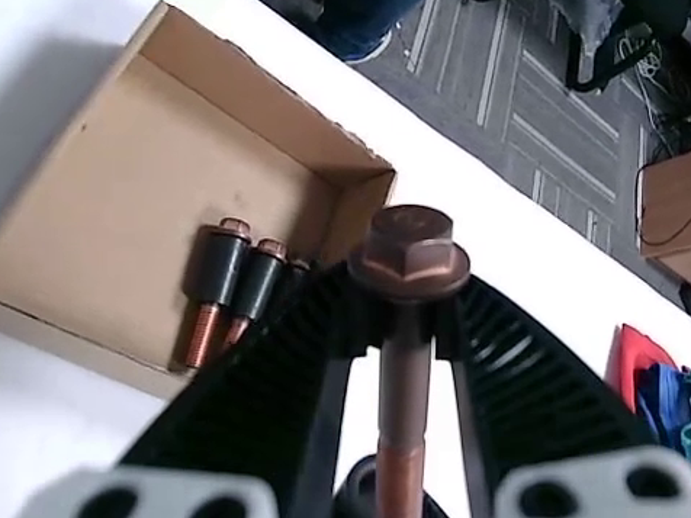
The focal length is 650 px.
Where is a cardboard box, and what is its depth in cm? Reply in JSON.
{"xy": [189, 137], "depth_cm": 37.1}
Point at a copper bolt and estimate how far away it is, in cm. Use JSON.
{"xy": [209, 312], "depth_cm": 33.2}
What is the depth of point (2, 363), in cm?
28.1
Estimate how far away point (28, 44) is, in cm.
33.2
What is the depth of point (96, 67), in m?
0.351
